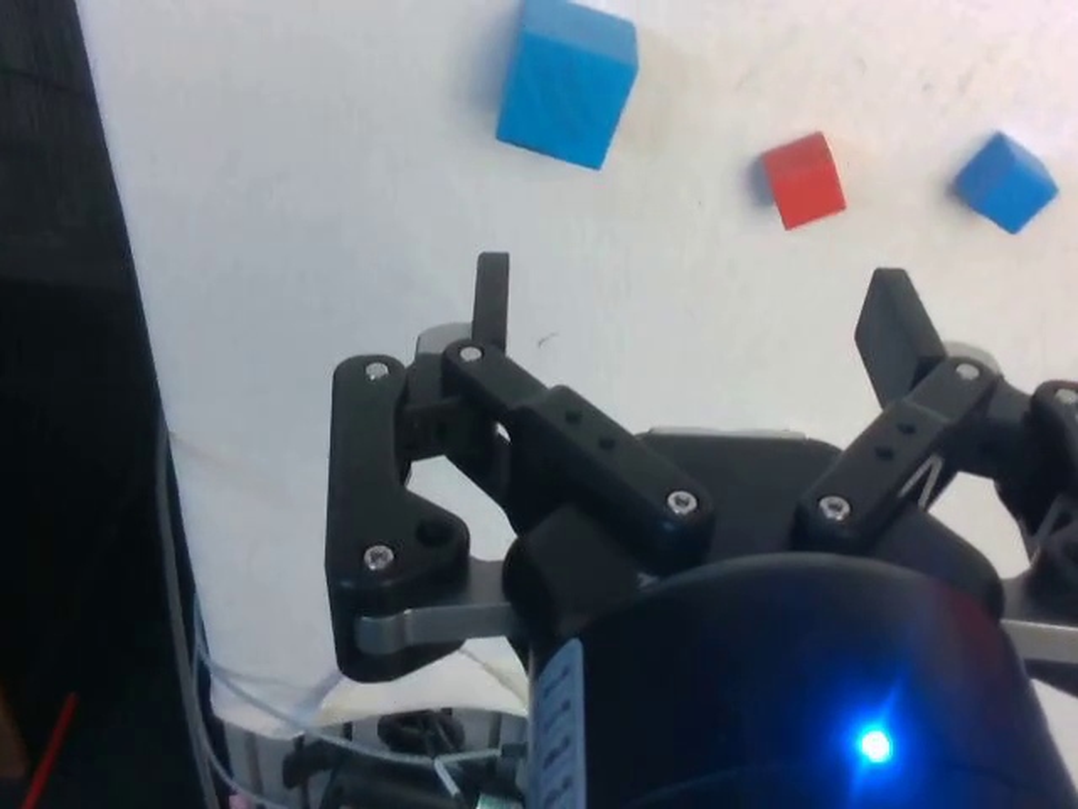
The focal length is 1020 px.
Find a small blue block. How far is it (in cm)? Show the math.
Position in the image: (1004, 184)
Endpoints: (977, 155), (1035, 213)
Span in pixels = sqrt((1035 - 977)^2 + (213 - 155)^2) = 82 px
Real span ≈ 3.9 cm
Depth = focal length * real span / span in pixels = 1020 * 3.9 / 82 = 48.5 cm
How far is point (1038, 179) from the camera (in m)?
0.470
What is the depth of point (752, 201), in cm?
51.4
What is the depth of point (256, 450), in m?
0.642
